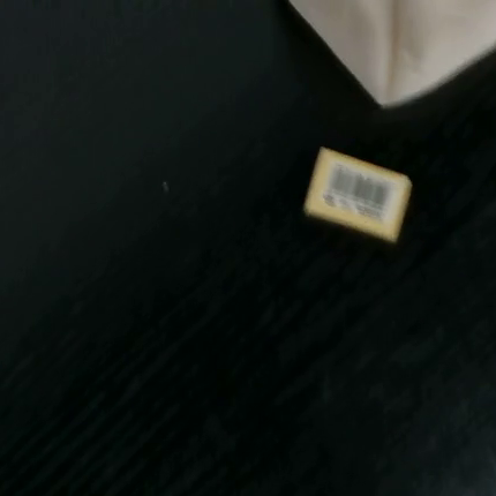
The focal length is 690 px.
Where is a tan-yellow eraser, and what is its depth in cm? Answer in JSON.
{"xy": [358, 195], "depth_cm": 25.5}
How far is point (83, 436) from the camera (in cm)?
25.2
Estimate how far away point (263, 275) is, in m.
0.260
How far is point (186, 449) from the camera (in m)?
0.255
